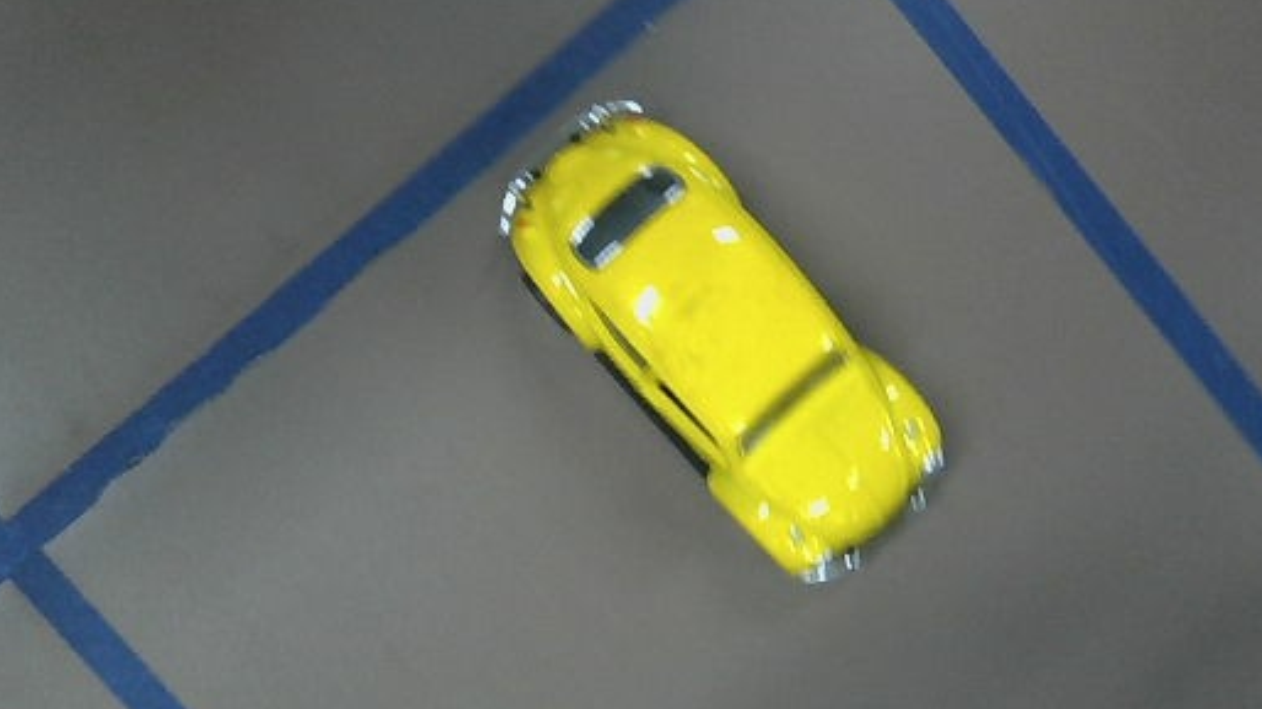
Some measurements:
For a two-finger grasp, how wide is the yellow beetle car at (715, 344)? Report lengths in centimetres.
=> 4.3 cm
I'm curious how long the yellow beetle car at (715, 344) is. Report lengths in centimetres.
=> 10.8 cm
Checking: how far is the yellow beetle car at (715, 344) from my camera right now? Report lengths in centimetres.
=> 23.1 cm
